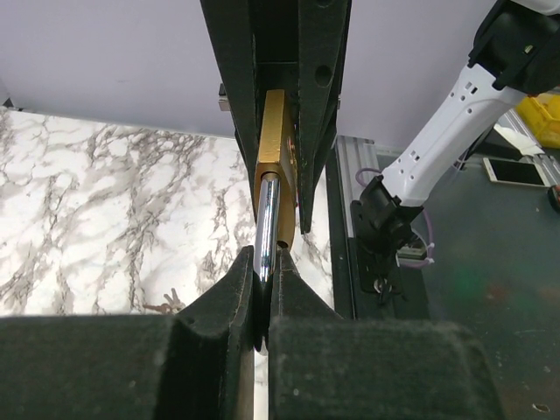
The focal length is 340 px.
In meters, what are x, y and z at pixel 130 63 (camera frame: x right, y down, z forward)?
(-0.308, -0.306, 0.690)

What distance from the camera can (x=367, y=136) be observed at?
81.8 centimetres

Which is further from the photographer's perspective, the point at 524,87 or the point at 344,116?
the point at 344,116

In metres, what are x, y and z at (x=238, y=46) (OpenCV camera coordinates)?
(-0.020, -0.078, 0.159)

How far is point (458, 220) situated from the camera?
0.702m

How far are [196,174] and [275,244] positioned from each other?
59.0 cm

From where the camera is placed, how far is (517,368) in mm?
519

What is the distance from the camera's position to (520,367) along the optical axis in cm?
52.2

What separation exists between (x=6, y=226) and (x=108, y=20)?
40.6 centimetres

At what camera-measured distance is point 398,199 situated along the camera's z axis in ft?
1.619

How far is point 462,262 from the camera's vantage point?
2.078 feet

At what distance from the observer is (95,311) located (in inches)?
19.08

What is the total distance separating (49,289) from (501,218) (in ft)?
2.775

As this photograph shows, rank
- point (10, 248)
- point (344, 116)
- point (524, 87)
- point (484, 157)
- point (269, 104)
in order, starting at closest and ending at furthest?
point (269, 104), point (524, 87), point (10, 248), point (344, 116), point (484, 157)

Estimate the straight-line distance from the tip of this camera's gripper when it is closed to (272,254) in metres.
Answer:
0.028

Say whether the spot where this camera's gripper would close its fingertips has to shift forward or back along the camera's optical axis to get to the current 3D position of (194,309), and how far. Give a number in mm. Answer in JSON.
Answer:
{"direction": "back", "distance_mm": 65}

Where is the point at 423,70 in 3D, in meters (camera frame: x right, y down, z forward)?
(0.282, -0.288, 0.682)

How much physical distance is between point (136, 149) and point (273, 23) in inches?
24.20

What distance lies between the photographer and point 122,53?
676 mm

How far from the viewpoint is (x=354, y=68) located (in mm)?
687

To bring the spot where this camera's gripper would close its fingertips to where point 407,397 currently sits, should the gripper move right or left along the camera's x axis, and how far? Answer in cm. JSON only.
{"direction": "right", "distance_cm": 1.7}

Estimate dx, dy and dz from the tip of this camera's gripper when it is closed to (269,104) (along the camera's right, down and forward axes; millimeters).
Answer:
(0, -70, 10)

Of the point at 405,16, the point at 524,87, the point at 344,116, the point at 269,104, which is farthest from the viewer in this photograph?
the point at 344,116

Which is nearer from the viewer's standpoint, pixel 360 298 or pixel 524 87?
pixel 524 87

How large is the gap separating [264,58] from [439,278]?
0.548 metres

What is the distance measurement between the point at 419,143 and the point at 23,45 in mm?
766

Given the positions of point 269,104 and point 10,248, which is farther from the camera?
point 10,248
